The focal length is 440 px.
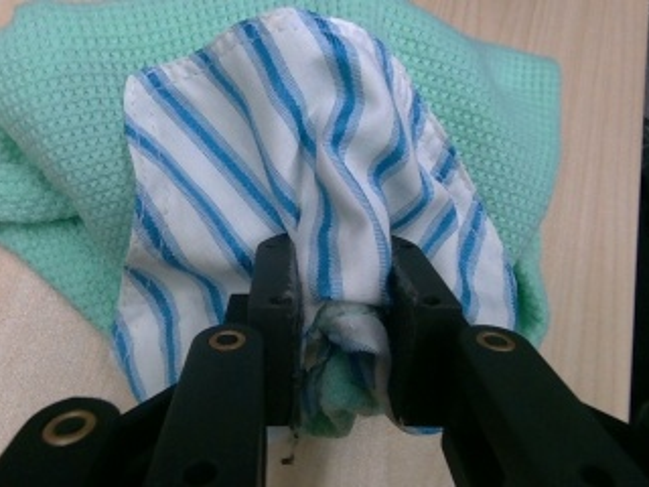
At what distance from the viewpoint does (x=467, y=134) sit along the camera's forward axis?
0.111 metres

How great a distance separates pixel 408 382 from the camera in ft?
0.253

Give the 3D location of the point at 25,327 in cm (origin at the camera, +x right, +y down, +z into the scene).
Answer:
(-8.1, 2.3, 11.3)

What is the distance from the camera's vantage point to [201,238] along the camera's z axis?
0.094 m

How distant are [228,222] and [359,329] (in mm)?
36

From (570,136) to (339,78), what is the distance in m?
0.118

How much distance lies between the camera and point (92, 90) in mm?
93

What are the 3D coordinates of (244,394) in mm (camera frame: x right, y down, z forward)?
(-11, 20, 58)

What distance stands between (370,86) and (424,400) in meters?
0.060

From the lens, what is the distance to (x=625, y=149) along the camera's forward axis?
0.563ft

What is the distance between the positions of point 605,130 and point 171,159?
0.161 metres

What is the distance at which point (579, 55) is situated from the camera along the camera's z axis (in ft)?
0.584

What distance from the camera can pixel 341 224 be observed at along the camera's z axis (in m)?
0.090

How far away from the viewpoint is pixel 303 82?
0.289ft

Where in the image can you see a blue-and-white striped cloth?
[313, 173]

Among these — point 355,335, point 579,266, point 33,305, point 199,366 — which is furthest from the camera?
point 579,266

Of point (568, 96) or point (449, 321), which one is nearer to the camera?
point (449, 321)

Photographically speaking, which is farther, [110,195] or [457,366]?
[110,195]
